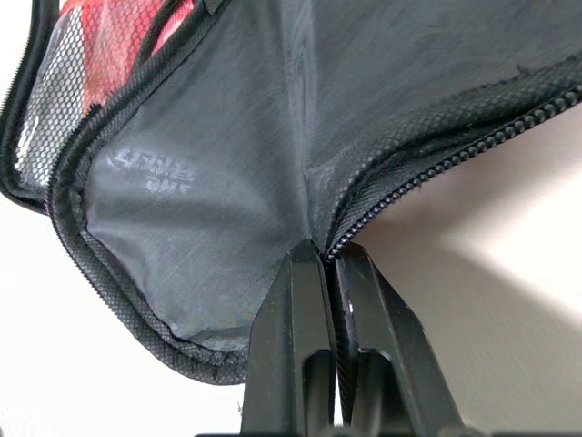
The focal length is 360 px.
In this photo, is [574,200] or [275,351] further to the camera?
[574,200]

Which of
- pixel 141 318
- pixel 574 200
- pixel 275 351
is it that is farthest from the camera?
pixel 141 318

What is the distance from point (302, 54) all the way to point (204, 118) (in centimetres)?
4.0

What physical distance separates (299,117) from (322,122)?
0.035ft

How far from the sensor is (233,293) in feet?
0.357

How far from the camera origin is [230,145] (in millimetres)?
121

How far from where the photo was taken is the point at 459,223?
0.311ft

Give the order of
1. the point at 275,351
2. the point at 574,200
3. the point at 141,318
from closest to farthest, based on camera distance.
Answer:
the point at 275,351, the point at 574,200, the point at 141,318

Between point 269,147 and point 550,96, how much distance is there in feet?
0.241

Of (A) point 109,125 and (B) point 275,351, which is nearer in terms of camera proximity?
(B) point 275,351

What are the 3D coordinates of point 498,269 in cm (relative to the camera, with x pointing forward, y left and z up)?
(9.1, -5.4, -1.3)

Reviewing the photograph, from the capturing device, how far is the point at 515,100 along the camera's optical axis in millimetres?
68

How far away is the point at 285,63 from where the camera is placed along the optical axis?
0.121 metres

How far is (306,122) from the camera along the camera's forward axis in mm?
109

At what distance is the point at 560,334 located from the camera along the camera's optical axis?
84 mm

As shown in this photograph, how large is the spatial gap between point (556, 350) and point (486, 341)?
1.4 cm

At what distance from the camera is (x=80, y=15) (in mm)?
176

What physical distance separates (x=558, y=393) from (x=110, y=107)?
16.2cm

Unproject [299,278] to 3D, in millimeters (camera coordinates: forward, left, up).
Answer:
(74, -3, -12)

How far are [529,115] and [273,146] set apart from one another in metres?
0.070

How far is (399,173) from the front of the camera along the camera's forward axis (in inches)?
3.03

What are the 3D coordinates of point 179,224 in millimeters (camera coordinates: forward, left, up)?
(120, 36, -2)

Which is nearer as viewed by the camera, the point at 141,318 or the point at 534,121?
the point at 534,121
